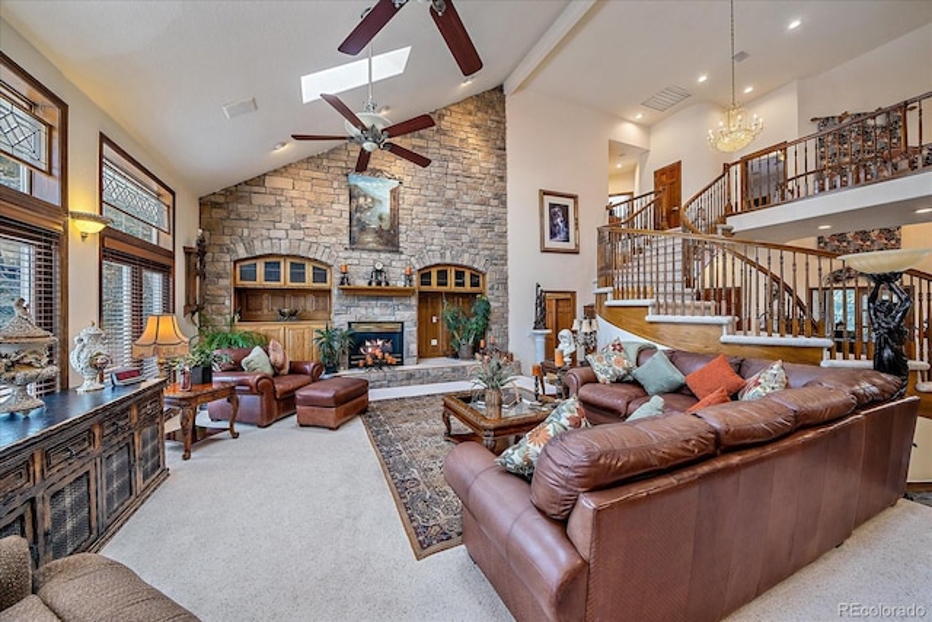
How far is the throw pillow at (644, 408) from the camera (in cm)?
169.6
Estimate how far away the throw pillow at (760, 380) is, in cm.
263.9
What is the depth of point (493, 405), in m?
3.049
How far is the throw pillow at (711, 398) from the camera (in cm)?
264.6
